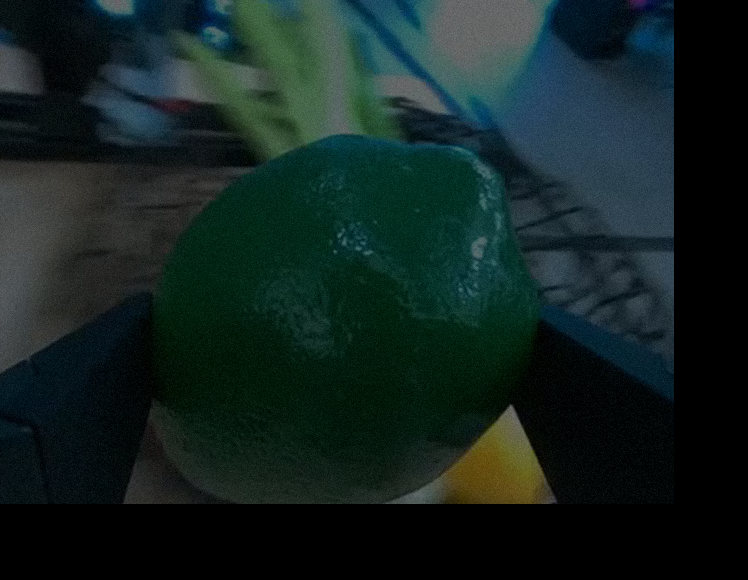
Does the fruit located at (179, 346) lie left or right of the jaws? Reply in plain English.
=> Horizontally, the fruit located at (179, 346) is offset from the gripper to the left.
